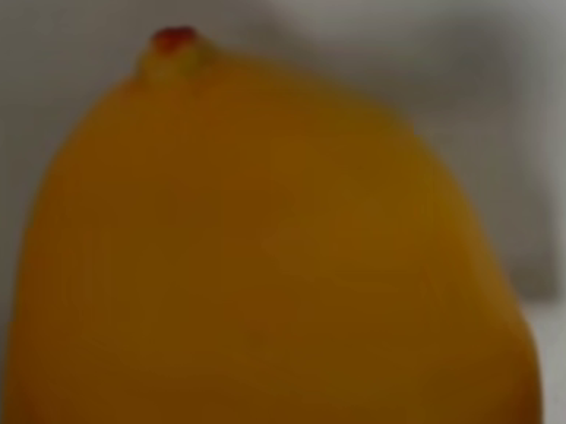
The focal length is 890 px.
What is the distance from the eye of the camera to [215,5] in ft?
0.45

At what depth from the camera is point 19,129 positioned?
0.476ft

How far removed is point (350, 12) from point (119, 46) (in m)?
0.04

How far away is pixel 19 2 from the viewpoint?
13.8 cm

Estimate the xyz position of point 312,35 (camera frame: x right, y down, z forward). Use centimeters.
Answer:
(0.5, -2.8, 13.9)

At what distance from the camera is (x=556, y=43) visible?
0.14 metres

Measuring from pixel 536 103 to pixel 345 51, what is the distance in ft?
0.10

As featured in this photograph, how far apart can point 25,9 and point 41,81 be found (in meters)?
0.01

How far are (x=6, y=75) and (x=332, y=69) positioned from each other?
5.1cm

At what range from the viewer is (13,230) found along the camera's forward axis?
151 millimetres

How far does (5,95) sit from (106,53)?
0.057ft

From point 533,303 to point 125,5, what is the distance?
8.3 centimetres

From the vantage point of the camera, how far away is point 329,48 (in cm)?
14.0

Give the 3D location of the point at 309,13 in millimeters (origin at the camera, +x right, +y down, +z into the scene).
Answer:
(4, -31, 138)

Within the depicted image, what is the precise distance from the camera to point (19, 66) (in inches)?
5.55

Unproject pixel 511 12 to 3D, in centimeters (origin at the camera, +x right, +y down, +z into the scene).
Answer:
(3.5, -3.1, 13.7)

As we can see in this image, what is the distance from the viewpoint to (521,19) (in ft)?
0.45

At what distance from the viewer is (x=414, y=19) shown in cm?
13.8
